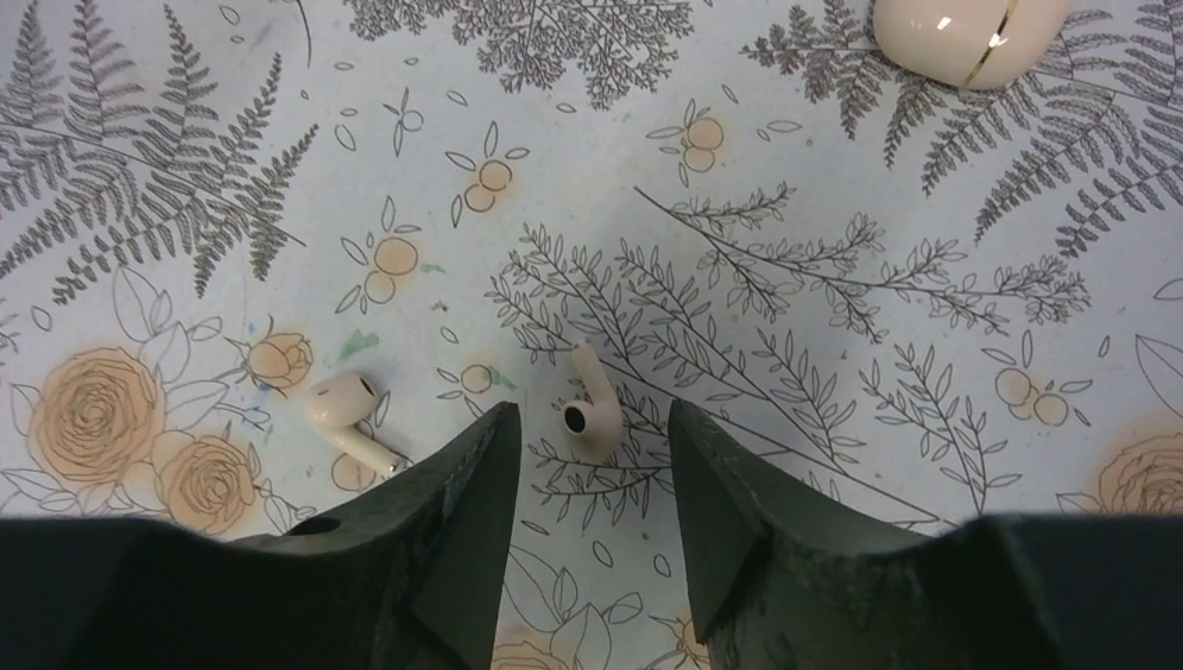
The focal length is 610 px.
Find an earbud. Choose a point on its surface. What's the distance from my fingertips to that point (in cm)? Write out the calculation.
Where the fingertips would meet: pixel (593, 416), depth: about 14.9 cm
Earbud: pixel (593, 419), depth: about 15.7 cm
Forward = object depth - fingertip depth = 15.7 - 14.9 = 0.8 cm
Right of the fingertips: about 0.0 cm
Down from the fingertips: about 0.2 cm
Total distance = sqrt(forward^2 + right^2 + down^2) = sqrt(0.8^2 + 0.0^2 + 0.2^2) = 0.8 cm
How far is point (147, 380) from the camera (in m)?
0.174
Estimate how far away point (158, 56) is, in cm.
18.9
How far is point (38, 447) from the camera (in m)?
0.173
